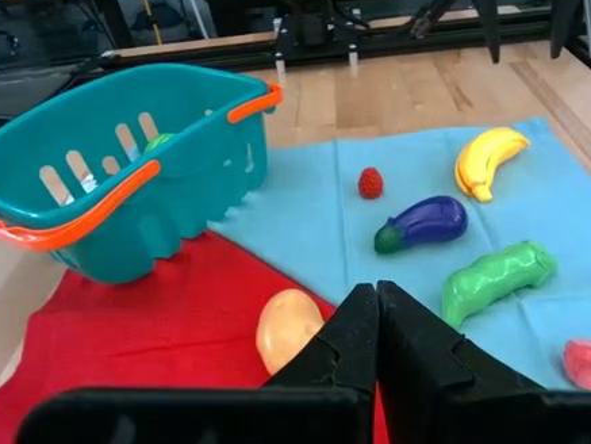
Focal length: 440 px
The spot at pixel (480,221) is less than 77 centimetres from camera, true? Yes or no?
Yes

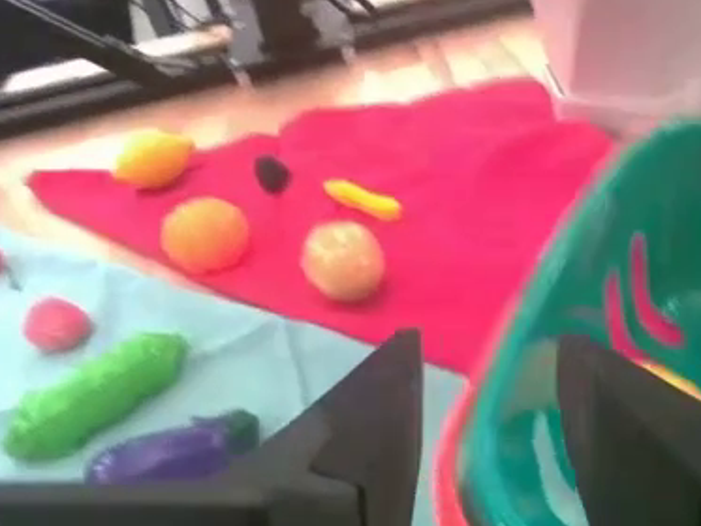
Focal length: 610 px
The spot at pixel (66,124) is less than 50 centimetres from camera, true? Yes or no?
No

